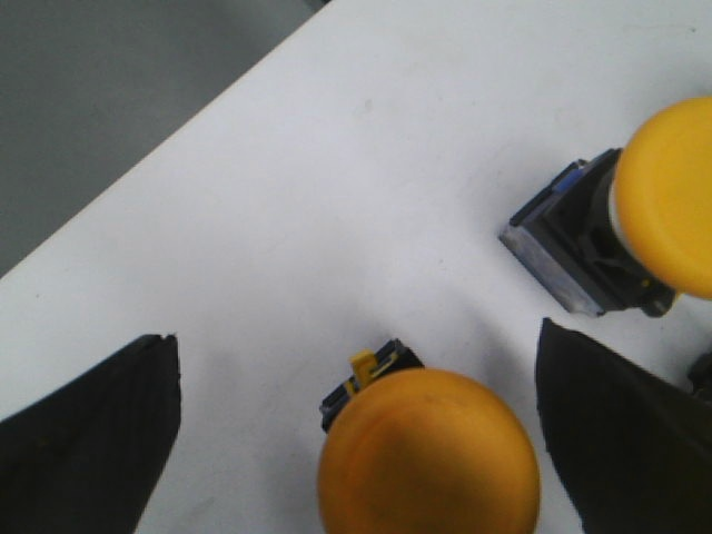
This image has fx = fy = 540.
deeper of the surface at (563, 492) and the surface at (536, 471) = surface at (563, 492)
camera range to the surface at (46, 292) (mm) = 167
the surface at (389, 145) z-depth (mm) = 177
